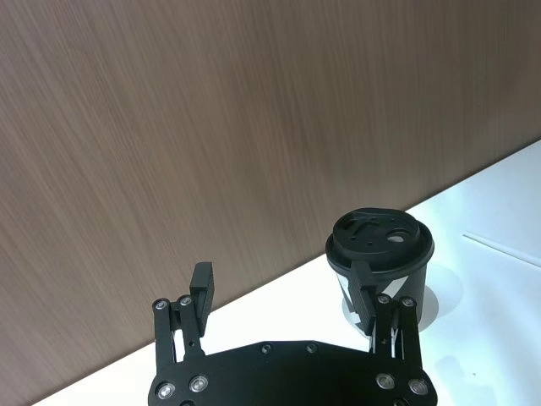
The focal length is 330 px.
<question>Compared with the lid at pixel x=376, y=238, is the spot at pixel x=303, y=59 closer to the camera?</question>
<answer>nope</answer>
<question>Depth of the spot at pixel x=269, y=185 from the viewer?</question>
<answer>39.8 centimetres</answer>
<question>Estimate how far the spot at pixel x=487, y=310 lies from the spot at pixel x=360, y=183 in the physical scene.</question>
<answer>21.1 centimetres</answer>
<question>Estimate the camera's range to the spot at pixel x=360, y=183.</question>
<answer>45.7 centimetres</answer>
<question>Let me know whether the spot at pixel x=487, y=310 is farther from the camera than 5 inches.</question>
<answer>yep</answer>
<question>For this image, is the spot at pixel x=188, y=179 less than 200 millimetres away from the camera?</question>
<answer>nope</answer>
